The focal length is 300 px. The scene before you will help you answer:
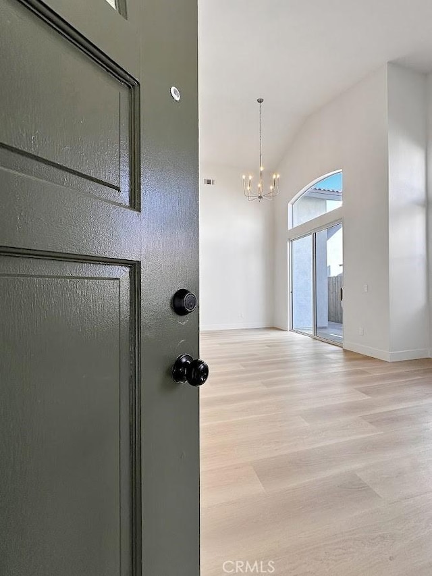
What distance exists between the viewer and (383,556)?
1175 mm

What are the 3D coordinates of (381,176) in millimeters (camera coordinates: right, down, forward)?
(2415, -1630, 4402)

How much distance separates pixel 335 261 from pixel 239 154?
3609 millimetres

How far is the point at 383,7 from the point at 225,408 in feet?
15.5

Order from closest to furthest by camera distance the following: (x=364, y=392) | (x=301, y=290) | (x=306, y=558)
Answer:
1. (x=306, y=558)
2. (x=364, y=392)
3. (x=301, y=290)

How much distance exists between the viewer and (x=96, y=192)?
497mm

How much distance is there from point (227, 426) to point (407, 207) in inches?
161

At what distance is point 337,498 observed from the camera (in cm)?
151

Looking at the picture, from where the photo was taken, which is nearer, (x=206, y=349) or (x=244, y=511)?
(x=244, y=511)

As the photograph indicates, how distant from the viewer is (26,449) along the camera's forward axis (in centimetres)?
40

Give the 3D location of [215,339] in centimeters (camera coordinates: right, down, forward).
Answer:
(-1, 107, 620)

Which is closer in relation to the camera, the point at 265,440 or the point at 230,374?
the point at 265,440

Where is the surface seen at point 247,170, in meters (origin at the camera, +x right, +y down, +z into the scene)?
(0.83, -3.12, 7.98)

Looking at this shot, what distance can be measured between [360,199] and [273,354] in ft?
9.29

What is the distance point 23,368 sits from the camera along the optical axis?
1.31 feet

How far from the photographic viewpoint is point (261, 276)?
8.00 m

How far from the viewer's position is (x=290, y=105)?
18.6ft

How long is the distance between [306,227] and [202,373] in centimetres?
633

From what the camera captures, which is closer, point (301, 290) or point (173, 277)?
point (173, 277)

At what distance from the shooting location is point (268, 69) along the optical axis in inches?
181

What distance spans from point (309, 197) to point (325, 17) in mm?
3340

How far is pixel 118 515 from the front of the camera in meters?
0.54

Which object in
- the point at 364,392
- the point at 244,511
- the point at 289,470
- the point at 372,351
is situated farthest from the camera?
the point at 372,351
